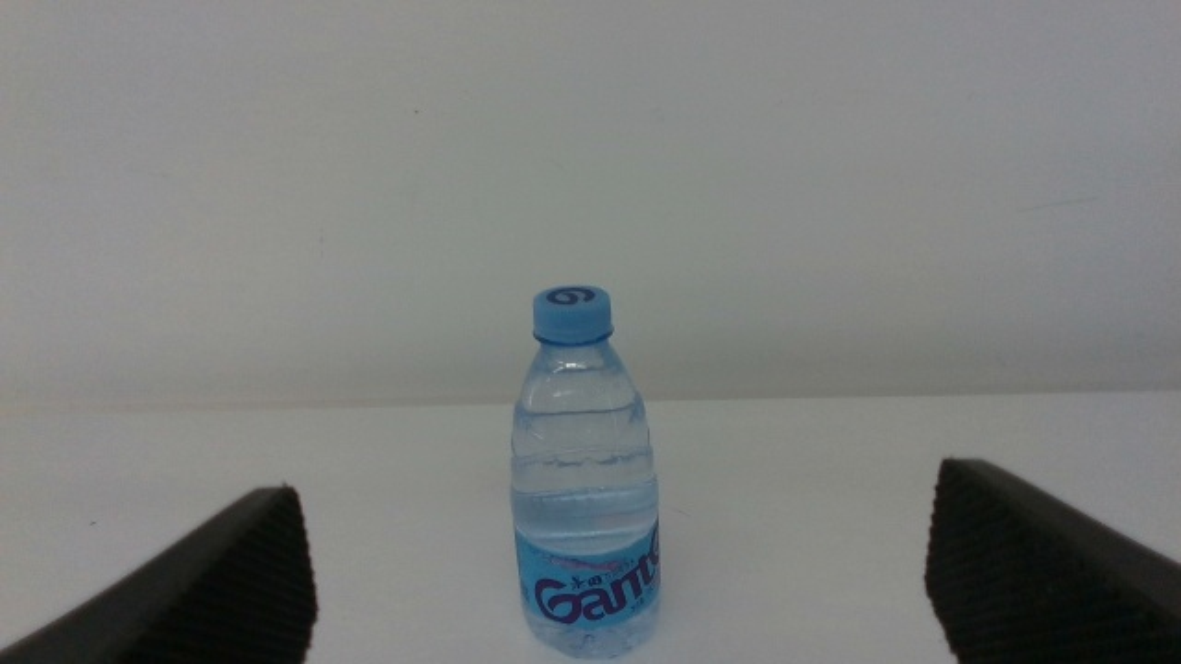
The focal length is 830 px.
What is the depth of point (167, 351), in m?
0.66
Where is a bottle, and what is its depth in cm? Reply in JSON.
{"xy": [584, 476], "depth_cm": 33.4}
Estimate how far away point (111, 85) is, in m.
0.58
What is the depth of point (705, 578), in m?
0.43
